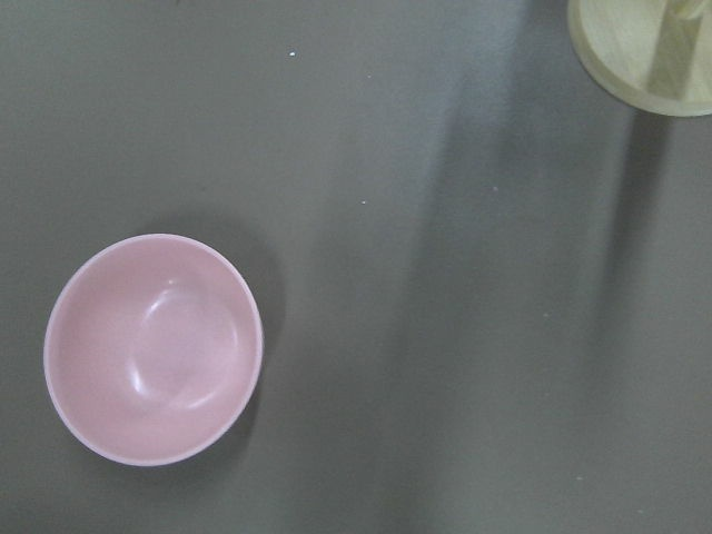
In this picture, how far from the camera is pixel [423, 218]?
356mm

I'd like to know which is nearer the camera: pixel [43, 199] or pixel [89, 422].
Pixel [89, 422]

What's the distance to pixel [32, 462] from the camera position?
355mm

What's the camera's distance to pixel [215, 328]?
352mm

